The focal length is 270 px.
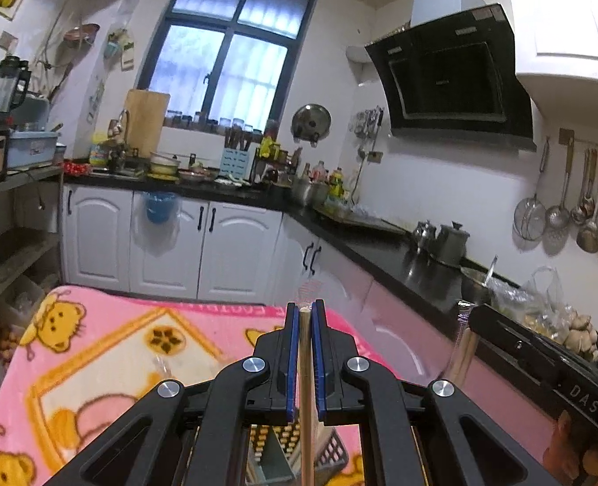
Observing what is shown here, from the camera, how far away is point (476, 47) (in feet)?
2.25

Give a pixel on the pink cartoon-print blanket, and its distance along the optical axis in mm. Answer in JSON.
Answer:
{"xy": [93, 355], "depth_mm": 360}

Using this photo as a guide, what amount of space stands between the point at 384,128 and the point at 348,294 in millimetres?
1273

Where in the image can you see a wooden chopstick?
(306, 431)

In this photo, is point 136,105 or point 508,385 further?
point 136,105

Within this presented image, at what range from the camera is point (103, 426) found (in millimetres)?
244

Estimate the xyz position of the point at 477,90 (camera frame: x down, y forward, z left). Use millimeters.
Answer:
(-633, 816, -732)

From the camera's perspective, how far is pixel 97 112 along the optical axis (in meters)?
1.33

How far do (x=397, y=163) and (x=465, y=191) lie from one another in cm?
53.2

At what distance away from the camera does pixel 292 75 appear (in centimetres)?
178.8

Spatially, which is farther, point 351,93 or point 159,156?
point 351,93

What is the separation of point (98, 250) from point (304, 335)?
1.52 meters

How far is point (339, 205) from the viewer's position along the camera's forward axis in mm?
1668

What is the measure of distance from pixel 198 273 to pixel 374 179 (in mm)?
1225

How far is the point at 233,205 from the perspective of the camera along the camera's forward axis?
1.39 meters

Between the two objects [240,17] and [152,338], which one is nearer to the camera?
[152,338]

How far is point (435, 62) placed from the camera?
3.030 ft

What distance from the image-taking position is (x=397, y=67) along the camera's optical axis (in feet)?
3.77

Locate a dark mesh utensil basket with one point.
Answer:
[331, 455]

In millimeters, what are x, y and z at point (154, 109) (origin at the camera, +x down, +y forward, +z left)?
(-905, 1488, 971)
